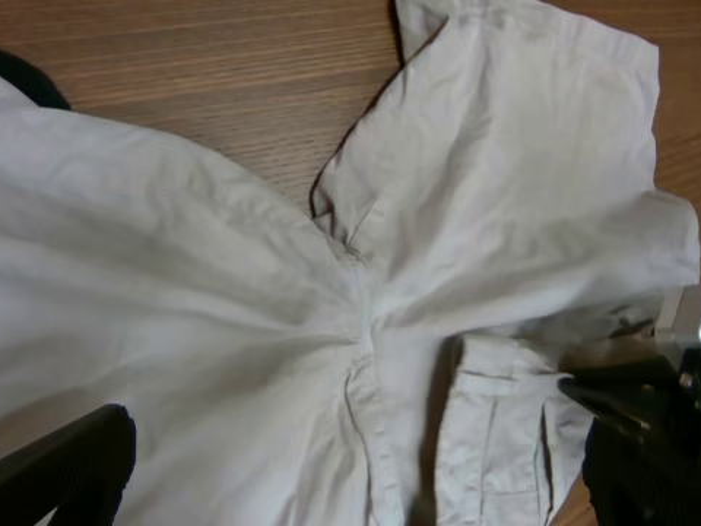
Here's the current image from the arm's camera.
Tell me the distance from the camera to the spot at pixel x=227, y=84. Use millimeters. Roughly is fine.
315 mm
What distance is there between the spot at pixel x=225, y=498 and the spot at pixel x=227, y=84, in millimeters? Roughly is fine.
267 mm
Can you tell me which is farther away, the spot at pixel x=203, y=92 or the spot at pixel x=688, y=368?
the spot at pixel x=203, y=92
Is the spot at pixel x=542, y=472 less than 200 mm away from where the picture was taken?
no
I'd like the distance from the camera to the spot at pixel x=600, y=395. Use millimeters. Roughly is fine.
314 mm
Between the spot at pixel x=542, y=472 and the spot at pixel x=600, y=395, how far is it, in millimeters? Roughly is fine.
78 mm
Give the depth of the spot at pixel x=225, y=498 relative to the camera. Use millimeters. Roughly is fine.
297 mm
